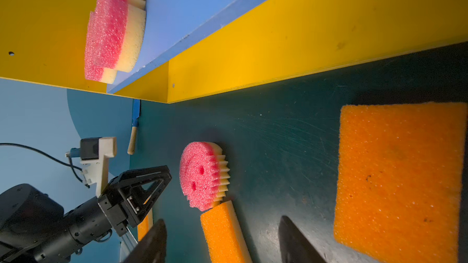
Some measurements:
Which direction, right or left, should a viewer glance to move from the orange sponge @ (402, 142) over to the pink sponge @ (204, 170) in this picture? Left.
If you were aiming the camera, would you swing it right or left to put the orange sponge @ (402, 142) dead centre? Right.
